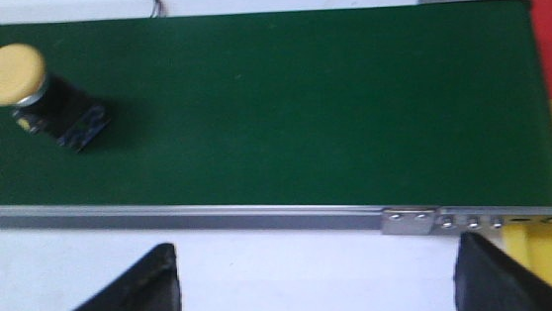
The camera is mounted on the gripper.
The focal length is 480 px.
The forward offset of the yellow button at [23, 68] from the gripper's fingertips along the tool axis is 0.176 meters.
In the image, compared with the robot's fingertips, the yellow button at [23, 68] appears higher.
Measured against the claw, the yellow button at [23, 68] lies left.
